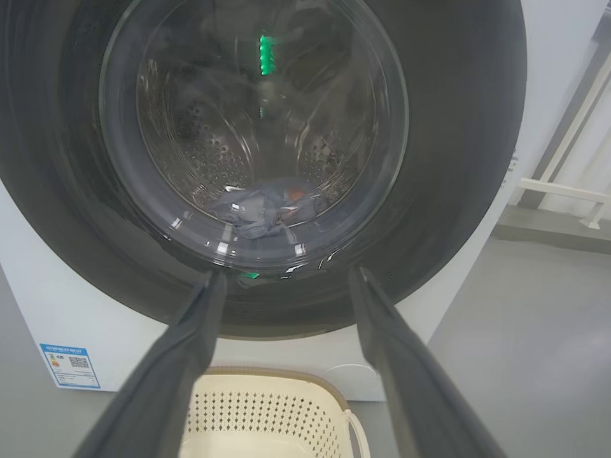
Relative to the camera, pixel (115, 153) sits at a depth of 30.8 centimeters.
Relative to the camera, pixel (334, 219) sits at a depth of 38.2 centimeters.
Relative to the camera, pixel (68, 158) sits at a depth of 28.9 centimeters.
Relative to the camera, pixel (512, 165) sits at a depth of 33.3 centimeters.
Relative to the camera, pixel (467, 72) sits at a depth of 25.8 centimeters.
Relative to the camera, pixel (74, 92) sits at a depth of 26.6 centimeters.
